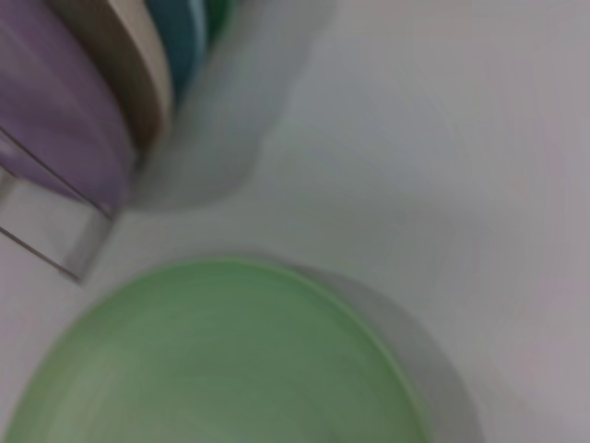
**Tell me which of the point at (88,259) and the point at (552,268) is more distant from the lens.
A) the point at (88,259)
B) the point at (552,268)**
A

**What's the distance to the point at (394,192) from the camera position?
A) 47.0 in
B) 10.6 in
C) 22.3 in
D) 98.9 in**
B

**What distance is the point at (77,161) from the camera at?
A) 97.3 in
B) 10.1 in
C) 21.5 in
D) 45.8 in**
B

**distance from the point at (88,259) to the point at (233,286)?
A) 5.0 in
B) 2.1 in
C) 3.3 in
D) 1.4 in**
C

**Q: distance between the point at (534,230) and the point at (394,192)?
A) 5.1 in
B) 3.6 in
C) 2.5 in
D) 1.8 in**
C

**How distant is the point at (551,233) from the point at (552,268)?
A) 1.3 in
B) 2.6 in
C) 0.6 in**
C

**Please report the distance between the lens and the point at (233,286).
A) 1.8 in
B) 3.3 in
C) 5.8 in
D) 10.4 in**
D

